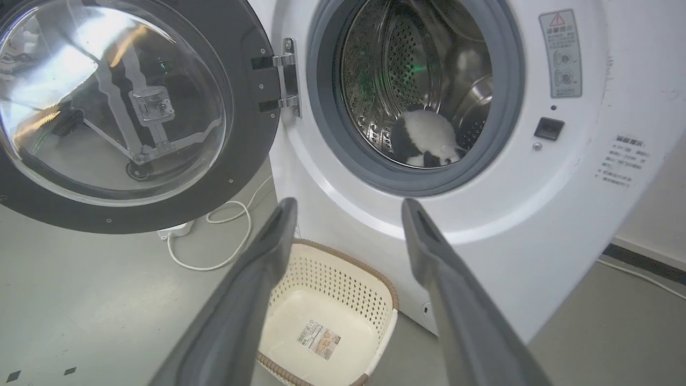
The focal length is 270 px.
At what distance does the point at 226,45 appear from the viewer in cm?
39.6

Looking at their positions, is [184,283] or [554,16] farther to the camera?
[184,283]

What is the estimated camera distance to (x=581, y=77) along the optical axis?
24.0 cm

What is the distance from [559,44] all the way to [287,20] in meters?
0.393

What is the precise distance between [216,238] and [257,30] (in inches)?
25.30

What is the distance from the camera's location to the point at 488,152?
328mm

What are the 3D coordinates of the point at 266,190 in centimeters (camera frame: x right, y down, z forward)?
(-30.8, -1.1, 105.0)

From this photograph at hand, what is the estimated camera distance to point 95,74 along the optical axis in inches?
11.66

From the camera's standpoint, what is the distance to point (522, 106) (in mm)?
287

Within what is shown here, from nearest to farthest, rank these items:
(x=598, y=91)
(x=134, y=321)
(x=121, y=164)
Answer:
(x=598, y=91), (x=121, y=164), (x=134, y=321)

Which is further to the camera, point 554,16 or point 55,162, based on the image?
point 55,162

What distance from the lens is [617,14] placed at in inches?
7.68

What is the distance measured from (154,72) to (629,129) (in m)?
0.510

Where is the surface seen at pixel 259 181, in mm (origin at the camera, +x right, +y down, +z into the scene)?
(-352, -48, 1101)

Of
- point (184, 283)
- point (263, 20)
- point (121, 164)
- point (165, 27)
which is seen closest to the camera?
point (165, 27)

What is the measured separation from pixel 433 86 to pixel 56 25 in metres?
0.715

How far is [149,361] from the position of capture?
534 millimetres

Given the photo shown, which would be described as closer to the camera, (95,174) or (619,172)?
(619,172)

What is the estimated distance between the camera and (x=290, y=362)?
527 millimetres

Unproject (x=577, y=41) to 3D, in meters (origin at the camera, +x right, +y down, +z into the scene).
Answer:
(0.215, -0.140, 0.231)

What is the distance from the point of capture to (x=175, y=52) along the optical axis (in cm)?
32.0

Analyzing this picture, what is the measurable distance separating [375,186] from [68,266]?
94.2cm

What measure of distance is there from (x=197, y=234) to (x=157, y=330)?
0.319 metres
